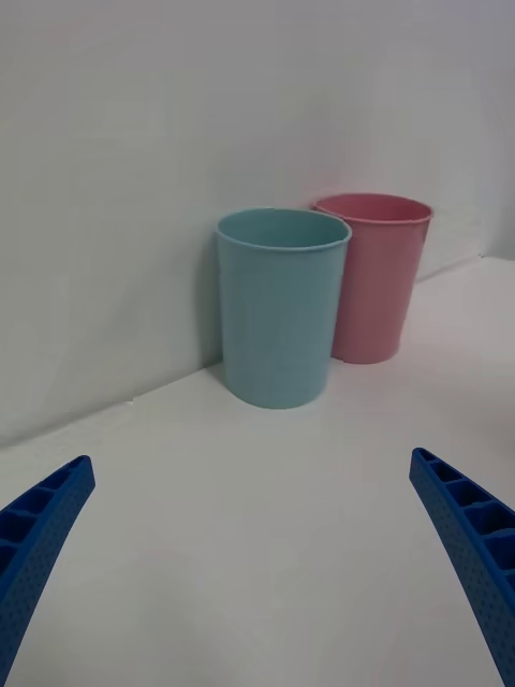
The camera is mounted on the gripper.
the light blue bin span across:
14.4 cm
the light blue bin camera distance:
46.5 cm
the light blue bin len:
26.3 cm
